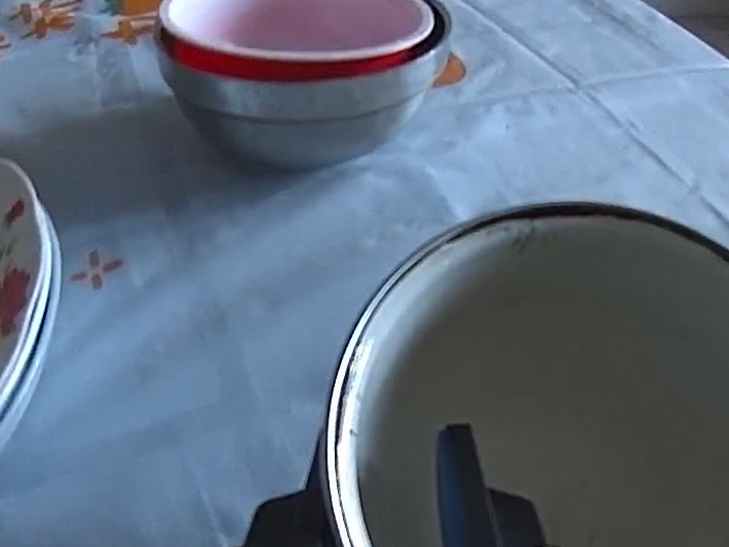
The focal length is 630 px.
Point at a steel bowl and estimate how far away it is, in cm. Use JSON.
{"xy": [279, 124], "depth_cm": 22.3}
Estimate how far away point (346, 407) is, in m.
0.102
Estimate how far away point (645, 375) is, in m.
0.130
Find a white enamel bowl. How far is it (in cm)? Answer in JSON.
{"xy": [599, 343], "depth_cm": 13.2}
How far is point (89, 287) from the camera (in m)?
0.217
